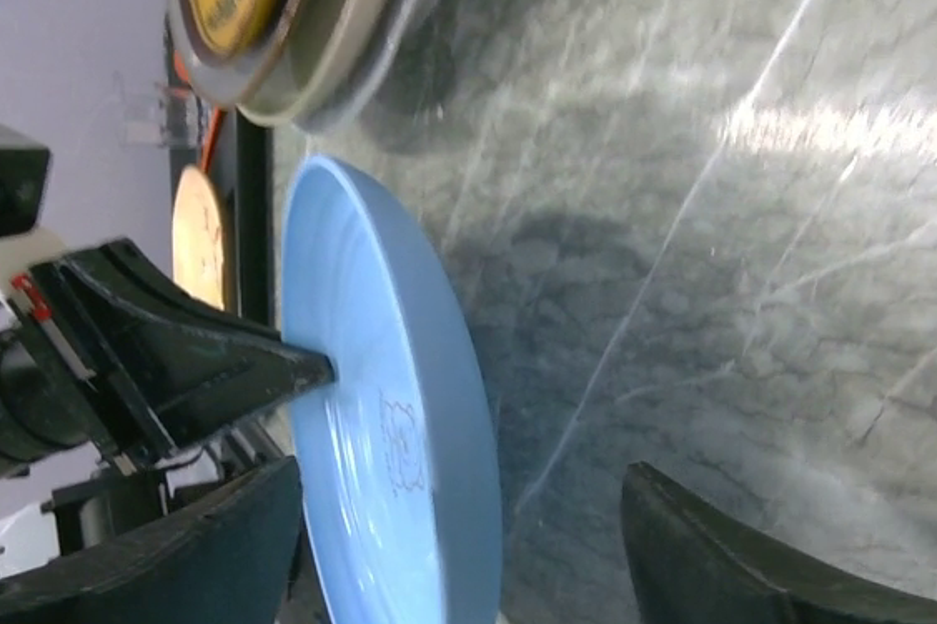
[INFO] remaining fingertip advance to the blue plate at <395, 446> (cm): 6.4
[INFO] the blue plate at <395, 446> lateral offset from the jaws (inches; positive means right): -1.1
